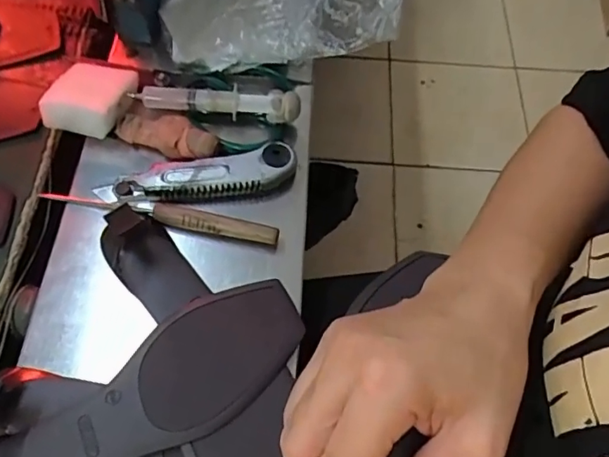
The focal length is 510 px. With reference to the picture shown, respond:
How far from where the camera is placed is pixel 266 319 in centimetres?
37.8

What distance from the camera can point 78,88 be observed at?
444mm

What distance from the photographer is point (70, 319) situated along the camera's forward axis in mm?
380

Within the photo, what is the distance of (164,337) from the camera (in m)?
0.363

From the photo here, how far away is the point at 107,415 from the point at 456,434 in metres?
0.230

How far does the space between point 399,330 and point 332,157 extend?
49.87 inches

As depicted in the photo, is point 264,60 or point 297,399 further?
point 264,60

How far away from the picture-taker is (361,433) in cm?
19.3

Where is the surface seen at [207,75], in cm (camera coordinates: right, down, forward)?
(-9.2, -14.5, 48.8)

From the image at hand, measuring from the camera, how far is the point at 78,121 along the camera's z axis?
17.13 inches

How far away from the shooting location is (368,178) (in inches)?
56.58

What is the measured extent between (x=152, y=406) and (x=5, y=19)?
44.9 centimetres

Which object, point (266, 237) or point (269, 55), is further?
point (269, 55)

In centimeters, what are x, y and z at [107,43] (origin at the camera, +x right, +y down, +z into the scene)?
(-20.8, -19.5, 54.2)

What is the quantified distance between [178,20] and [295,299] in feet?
0.993

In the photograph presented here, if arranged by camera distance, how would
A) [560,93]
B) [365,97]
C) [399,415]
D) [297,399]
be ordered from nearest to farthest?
1. [399,415]
2. [297,399]
3. [365,97]
4. [560,93]

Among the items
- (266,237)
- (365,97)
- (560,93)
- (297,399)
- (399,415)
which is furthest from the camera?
(560,93)

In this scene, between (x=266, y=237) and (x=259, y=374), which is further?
(x=266, y=237)

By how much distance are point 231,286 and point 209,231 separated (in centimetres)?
5.0

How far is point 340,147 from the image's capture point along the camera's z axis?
1429 mm

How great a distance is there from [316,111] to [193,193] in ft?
3.172

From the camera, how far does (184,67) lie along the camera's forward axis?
49.3cm

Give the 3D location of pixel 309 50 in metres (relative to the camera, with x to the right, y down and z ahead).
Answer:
(0.004, -0.155, 0.450)
